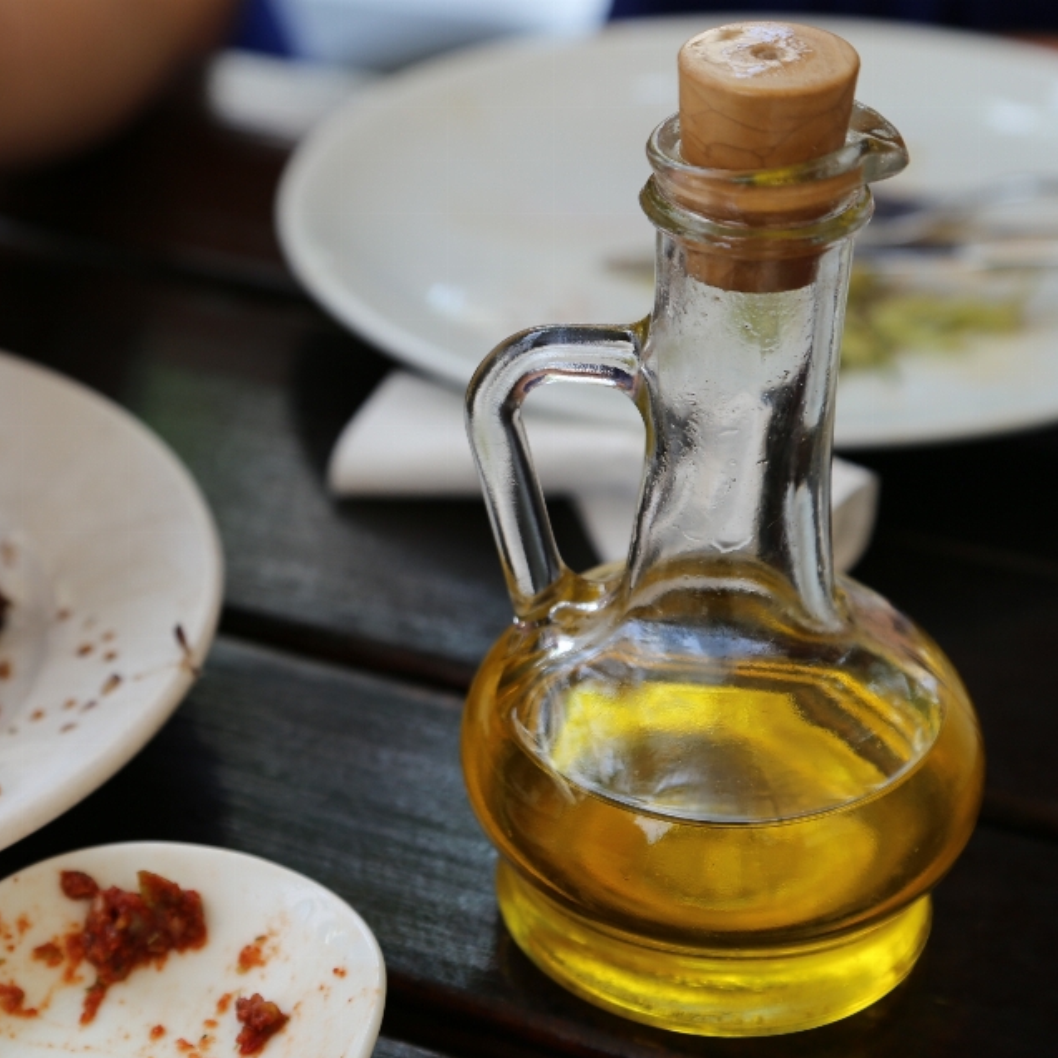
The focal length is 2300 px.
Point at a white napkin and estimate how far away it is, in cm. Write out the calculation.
Pixel: (562, 455)
Opposite edges: (342, 435), (871, 515)
Span in pixels = sqrt((871 - 342)**2 + (515 - 435)**2) = 535 px
Physical span ~ 12.2 cm
Distance = focal length * physical span / span in pixels = 2300 * 12.2 / 535 = 52.4 cm
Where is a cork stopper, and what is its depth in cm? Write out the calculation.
Pixel: (763, 125)
Opposite edges: (749, 288), (773, 22)
Span in pixels = sqrt((773 - 749)**2 + (288 - 22)**2) = 267 px
Physical span ~ 3.8 cm
Distance = focal length * physical span / span in pixels = 2300 * 3.8 / 267 = 32.7 cm
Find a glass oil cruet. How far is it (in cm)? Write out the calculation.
Pixel: (728, 613)
Opposite edges: (703, 1028), (736, 24)
Span in pixels = sqrt((736 - 703)**2 + (1028 - 24)**2) = 1005 px
Physical span ~ 16.0 cm
Distance = focal length * physical span / span in pixels = 2300 * 16.0 / 1005 = 36.6 cm
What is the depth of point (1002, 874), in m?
0.417
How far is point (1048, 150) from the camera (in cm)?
67.1
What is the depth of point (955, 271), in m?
0.592
